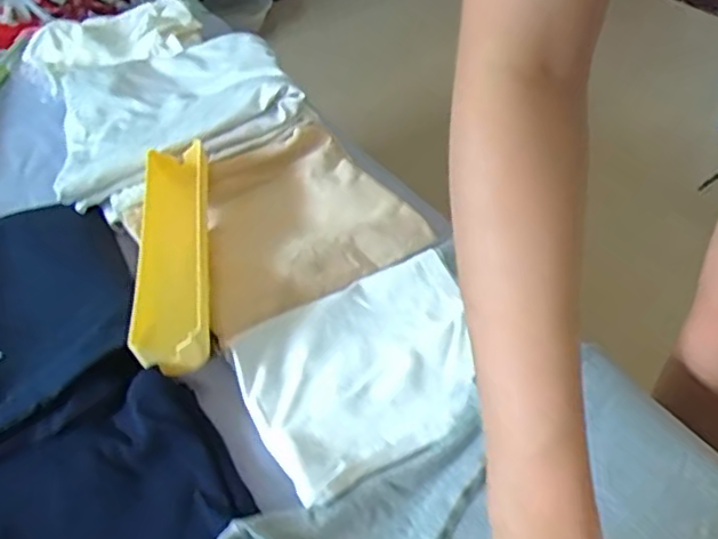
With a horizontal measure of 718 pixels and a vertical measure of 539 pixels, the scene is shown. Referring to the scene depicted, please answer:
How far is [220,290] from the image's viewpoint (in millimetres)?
574

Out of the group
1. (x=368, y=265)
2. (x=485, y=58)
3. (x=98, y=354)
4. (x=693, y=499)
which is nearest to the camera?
(x=485, y=58)

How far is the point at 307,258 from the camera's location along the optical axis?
60.6 centimetres

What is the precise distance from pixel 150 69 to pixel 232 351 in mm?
448

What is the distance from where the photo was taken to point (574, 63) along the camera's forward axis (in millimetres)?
306

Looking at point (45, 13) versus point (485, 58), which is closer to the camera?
point (485, 58)

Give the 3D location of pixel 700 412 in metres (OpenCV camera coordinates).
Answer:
(0.336, 0.141, 0.670)

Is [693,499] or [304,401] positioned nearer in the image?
[693,499]

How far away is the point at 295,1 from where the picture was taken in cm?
200.3

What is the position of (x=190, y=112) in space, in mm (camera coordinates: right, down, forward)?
(-185, -172, 739)

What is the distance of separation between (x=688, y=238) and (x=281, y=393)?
172.4cm

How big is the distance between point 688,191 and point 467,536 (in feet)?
5.725

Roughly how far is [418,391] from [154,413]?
0.648 feet

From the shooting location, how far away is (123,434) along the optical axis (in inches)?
19.32

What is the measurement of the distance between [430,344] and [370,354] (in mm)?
50

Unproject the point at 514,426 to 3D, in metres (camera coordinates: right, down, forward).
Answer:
(0.071, 0.072, 0.311)

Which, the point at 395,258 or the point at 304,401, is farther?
the point at 395,258

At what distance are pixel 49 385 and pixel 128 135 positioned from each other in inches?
12.68

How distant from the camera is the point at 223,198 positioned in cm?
70.3

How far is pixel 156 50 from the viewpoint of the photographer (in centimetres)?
87.2

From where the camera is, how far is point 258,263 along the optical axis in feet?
2.013

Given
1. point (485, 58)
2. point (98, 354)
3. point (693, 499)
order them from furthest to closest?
point (98, 354)
point (693, 499)
point (485, 58)

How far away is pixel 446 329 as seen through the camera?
22.04 inches
